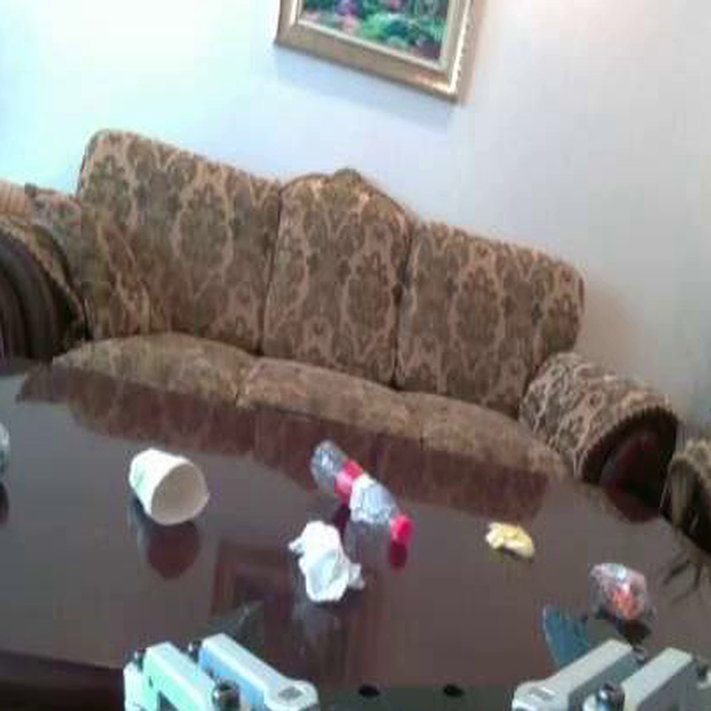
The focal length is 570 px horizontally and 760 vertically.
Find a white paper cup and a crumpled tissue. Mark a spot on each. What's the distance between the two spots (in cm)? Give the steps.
White paper cup: at (168, 484), depth ≈ 76.3 cm
Crumpled tissue: at (324, 562), depth ≈ 71.6 cm
Gap in the image plane ≈ 22.4 cm
Depth gap = 76.3 - 71.6 = 4.7 cm
Distance = sqrt(gap in the image plane^2 + depth gap^2) = sqrt(22.4^2 + 4.7^2) = 22.9 cm
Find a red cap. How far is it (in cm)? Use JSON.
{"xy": [402, 528], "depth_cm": 89.5}
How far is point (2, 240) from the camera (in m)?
1.630
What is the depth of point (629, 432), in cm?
186.3
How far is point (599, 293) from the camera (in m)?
2.755
